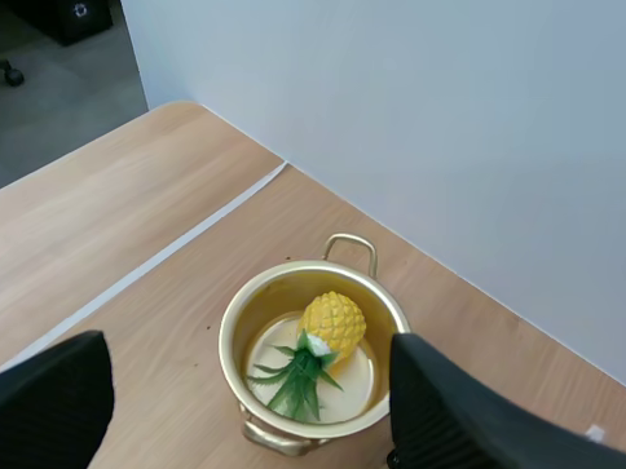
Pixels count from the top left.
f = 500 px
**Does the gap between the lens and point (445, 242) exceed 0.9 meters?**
no

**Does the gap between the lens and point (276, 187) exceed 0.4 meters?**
yes

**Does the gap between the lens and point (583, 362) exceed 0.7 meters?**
no

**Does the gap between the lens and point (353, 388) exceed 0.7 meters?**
no

